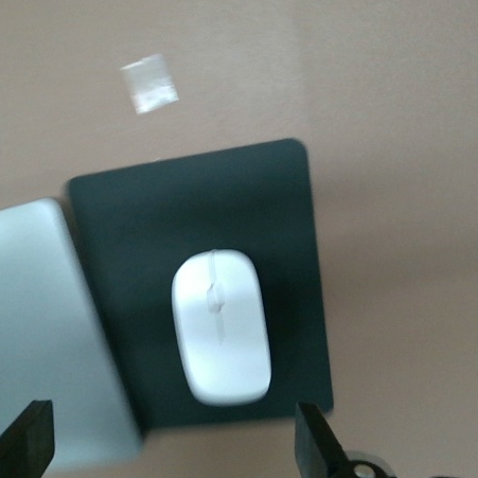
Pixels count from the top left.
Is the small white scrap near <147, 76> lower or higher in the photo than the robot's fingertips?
The small white scrap near <147, 76> is higher in the photo.

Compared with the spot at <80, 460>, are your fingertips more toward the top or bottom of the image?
The fingertips are closer to the top edge than the spot at <80, 460>.

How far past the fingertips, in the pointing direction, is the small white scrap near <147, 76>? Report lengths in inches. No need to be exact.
Approx. 4 inches.

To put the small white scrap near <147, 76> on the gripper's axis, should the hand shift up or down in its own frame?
The gripper should go up.

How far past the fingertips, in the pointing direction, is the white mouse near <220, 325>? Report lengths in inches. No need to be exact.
Approx. 5 inches.

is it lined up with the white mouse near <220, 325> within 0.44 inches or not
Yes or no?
No

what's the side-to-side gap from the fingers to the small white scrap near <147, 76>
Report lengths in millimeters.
23 millimeters to the left, more or less.

